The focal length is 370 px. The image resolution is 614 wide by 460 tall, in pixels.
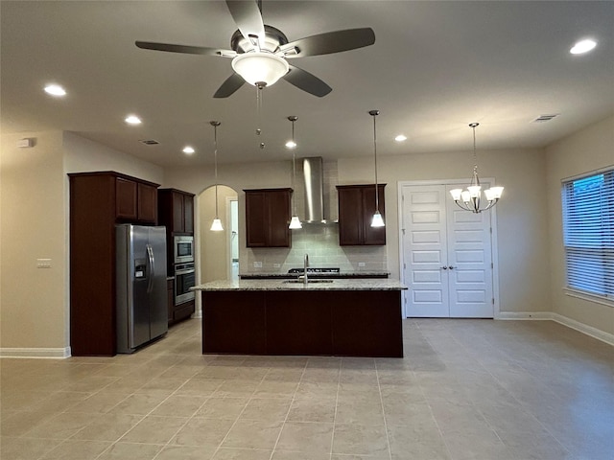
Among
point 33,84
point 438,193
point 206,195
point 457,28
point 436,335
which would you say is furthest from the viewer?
point 206,195

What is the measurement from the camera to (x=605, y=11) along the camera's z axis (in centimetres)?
241

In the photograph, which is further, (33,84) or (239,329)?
(239,329)

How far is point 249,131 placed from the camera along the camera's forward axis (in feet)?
16.3

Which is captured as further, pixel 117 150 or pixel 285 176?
pixel 285 176

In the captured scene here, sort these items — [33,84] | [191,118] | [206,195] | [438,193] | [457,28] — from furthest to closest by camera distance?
1. [206,195]
2. [438,193]
3. [191,118]
4. [33,84]
5. [457,28]

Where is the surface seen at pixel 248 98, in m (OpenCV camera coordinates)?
(-0.60, -1.35, 3.79)

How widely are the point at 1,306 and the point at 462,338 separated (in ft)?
20.1

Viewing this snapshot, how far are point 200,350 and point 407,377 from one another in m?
2.62

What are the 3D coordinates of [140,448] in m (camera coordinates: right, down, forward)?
(-1.14, 1.49, 2.53)

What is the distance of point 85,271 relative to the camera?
4703 millimetres

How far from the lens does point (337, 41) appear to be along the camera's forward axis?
2.05 metres

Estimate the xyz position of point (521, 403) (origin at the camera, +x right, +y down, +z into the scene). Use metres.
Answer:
(1.79, 1.45, 3.08)

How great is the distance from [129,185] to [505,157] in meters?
5.95

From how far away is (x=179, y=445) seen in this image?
256cm

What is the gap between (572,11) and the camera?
2.40 meters

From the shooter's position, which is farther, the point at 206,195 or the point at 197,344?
the point at 206,195

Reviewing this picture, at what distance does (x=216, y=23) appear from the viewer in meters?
2.47

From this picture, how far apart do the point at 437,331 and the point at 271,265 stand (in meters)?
3.02

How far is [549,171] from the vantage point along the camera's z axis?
19.9ft

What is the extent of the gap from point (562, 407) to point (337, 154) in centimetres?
463

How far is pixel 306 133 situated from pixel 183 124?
1615 mm

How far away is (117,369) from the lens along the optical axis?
414 centimetres
